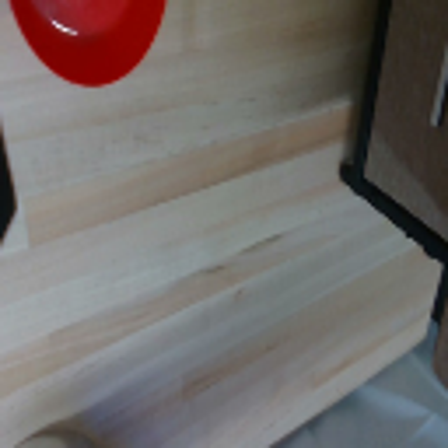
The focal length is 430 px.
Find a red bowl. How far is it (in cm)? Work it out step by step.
Pixel: (89, 33)
Edges: (29, 43), (148, 43)
Size in the image = 148 − 29 = 119 px
Actual size ≈ 8.3 cm
Depth = focal length × actual size ÷ size in the image = 430 × 8.3 ÷ 119 = 30.0 cm
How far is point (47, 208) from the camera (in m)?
0.366
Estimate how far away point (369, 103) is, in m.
0.517
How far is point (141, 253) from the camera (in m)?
0.428
